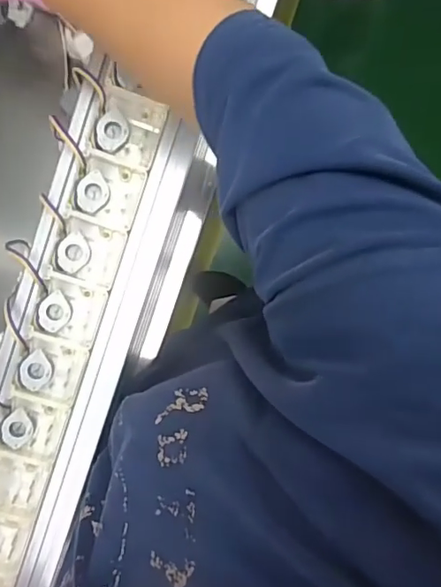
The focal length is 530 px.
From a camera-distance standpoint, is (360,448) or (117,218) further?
(117,218)

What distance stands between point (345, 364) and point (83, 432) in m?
0.31

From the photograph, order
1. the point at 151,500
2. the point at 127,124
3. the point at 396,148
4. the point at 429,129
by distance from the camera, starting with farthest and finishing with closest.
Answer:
the point at 429,129 > the point at 127,124 > the point at 151,500 > the point at 396,148

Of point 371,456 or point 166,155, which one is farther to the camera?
point 166,155

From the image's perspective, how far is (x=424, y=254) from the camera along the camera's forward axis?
0.19 metres

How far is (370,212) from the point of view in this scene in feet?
0.69

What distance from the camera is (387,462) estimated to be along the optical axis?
169mm

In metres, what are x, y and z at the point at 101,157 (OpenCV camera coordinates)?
(-0.095, -0.108, 0.421)

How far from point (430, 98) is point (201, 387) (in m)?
1.72

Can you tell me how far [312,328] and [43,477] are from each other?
1.046 feet

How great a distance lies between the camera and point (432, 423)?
0.546 feet

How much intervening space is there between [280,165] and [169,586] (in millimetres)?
217

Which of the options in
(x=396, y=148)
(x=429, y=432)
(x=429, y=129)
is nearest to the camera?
(x=429, y=432)

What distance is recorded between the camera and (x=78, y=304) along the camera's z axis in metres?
0.42

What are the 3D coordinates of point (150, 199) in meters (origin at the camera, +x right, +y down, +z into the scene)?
(-0.057, -0.076, 0.430)

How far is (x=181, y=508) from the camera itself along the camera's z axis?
259 millimetres

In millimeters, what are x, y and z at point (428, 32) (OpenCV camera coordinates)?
(643, -810, 1687)

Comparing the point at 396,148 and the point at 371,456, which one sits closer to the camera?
the point at 371,456

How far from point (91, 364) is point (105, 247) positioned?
0.321 feet

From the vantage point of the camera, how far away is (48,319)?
417 mm

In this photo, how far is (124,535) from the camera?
0.29 m

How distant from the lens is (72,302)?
0.42 metres

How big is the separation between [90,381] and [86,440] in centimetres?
5.1
